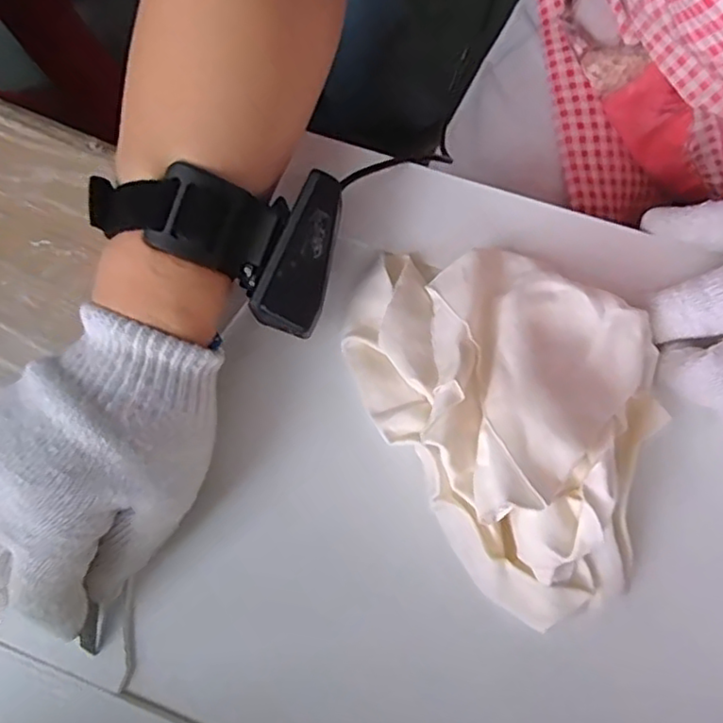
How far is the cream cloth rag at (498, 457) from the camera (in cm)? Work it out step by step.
Edge pixels: (516, 253), (516, 618)
True size ≈ 15.5 cm
Size in pixels = 618 - 253 = 365 px
Focal length ≈ 660 px
Depth = focal length × true size / size in pixels = 660 × 15.5 / 365 = 28.0 cm
